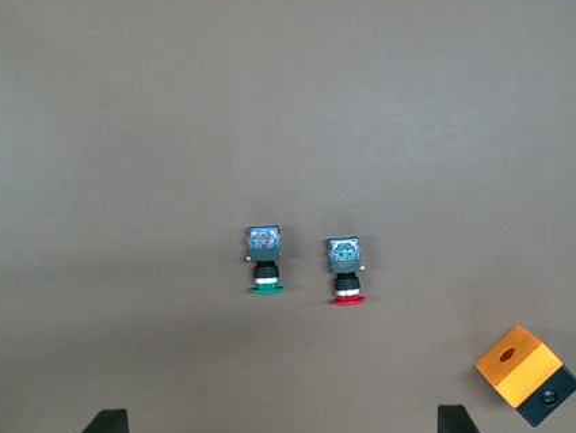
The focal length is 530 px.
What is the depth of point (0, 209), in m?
0.62
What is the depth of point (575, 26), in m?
0.60
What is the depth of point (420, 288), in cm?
63.0
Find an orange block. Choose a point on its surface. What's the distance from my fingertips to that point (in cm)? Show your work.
Where the fingertips would meet: pixel (284, 416), depth ≈ 16.4 cm
Orange block: pixel (519, 364), depth ≈ 56.3 cm
Ahead = object depth − fingertip depth = 56.3 − 16.4 = 39.9 cm
Right of the fingertips ≈ 22.7 cm
Down from the fingertips ≈ 9.1 cm
Total distance = √(ahead² + right² + down²) = √(39.9² + 22.7² + 9.1²) = 46.8 cm
